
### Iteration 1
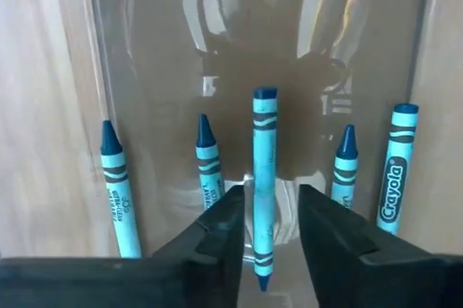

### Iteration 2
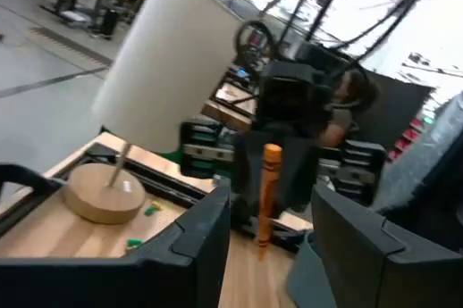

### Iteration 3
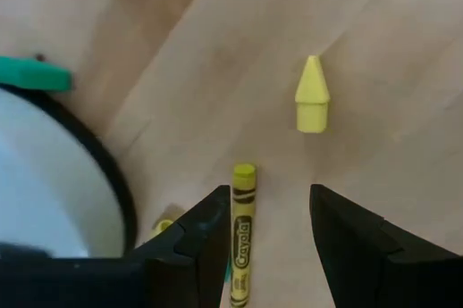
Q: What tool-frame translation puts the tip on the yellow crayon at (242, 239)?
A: left by 1.2 cm / down by 2.0 cm / forward by 0.2 cm
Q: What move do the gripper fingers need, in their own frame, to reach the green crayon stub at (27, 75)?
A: left by 8.2 cm / up by 4.6 cm / forward by 0.0 cm
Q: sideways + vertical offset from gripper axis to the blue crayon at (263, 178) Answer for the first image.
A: left by 0.4 cm / up by 0.8 cm
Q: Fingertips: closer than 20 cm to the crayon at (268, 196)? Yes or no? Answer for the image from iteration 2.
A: yes
